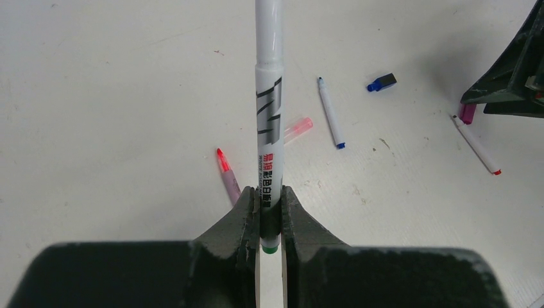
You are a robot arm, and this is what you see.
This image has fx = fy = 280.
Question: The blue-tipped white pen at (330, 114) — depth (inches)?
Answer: 12.2

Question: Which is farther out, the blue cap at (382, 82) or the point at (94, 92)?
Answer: blue cap at (382, 82)

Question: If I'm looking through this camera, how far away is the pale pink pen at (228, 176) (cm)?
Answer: 27.9

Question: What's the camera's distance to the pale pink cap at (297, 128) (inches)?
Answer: 12.0

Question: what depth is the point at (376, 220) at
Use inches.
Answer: 11.8

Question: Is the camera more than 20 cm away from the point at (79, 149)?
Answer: yes

